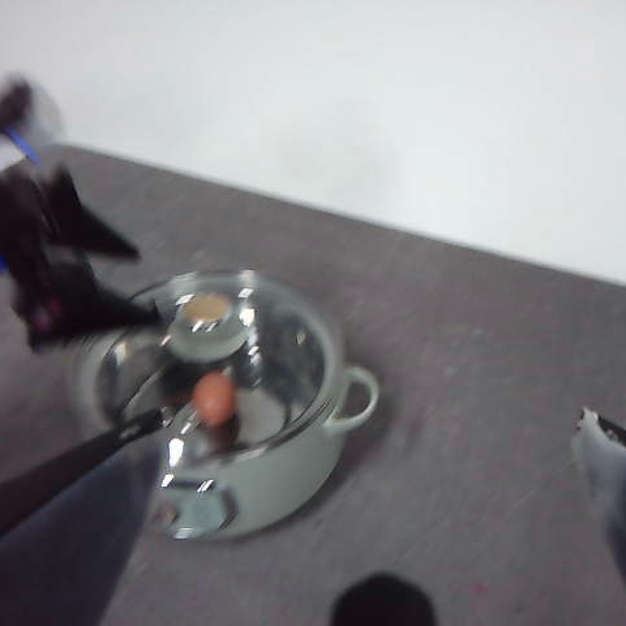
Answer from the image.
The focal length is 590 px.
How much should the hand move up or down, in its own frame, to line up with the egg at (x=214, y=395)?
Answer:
19.5 centimeters down
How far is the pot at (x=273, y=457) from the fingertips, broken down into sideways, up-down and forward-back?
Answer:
8.1 centimeters to the left / 21.0 centimeters down / 28.6 centimeters forward
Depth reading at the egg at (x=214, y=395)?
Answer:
53.9 centimeters
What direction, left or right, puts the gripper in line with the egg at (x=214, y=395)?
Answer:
left
